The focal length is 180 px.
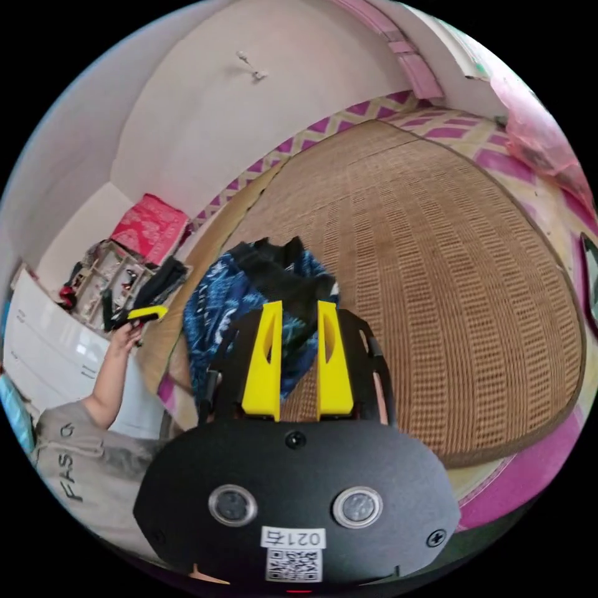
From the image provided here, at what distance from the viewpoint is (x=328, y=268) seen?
0.38 m

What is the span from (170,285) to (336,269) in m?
1.25

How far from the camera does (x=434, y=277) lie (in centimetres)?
23.2

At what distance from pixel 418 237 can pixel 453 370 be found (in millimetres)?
246

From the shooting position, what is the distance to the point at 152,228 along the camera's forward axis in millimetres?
2340

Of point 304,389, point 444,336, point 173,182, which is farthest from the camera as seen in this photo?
point 173,182

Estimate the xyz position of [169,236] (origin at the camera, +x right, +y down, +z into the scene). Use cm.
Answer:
(-242.3, -125.0, 255.1)

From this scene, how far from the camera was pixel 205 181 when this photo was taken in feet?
7.14

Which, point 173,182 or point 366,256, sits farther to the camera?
point 173,182

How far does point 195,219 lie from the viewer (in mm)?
2855

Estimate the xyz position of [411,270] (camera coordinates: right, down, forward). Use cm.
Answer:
(18.6, -5.8, 26.2)

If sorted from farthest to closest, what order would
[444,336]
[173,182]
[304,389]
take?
[173,182], [304,389], [444,336]

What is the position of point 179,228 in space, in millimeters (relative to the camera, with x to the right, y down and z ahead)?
(-2309, -1429, 2678)

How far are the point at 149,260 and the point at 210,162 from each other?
6.207ft

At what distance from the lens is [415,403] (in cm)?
17.1

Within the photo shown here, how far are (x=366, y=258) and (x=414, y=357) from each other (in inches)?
8.31

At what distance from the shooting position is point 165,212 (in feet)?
8.21

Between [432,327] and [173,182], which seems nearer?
[432,327]

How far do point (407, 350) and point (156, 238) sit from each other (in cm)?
372.3

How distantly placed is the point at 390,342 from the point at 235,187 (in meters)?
2.97

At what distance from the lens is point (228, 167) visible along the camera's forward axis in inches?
78.29

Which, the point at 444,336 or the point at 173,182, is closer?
the point at 444,336

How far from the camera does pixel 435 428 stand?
0.460ft
